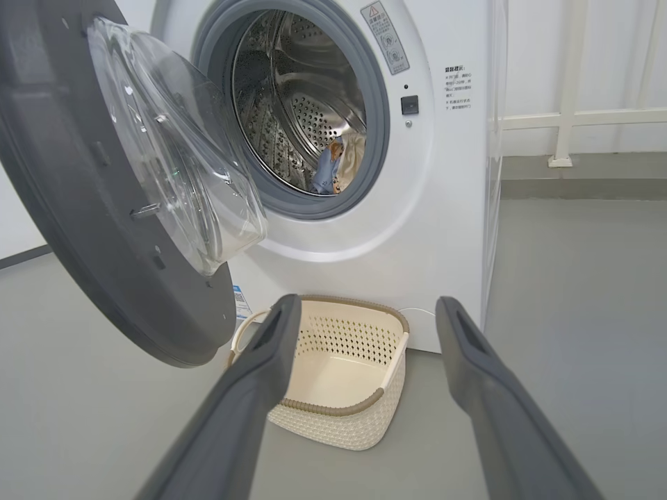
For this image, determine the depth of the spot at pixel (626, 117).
The depth is 94.9 cm.
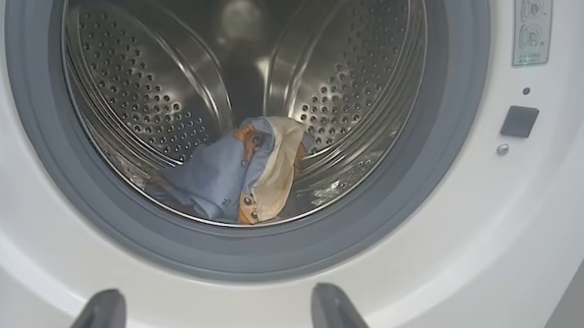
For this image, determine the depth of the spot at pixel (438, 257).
The depth is 40.5 cm.
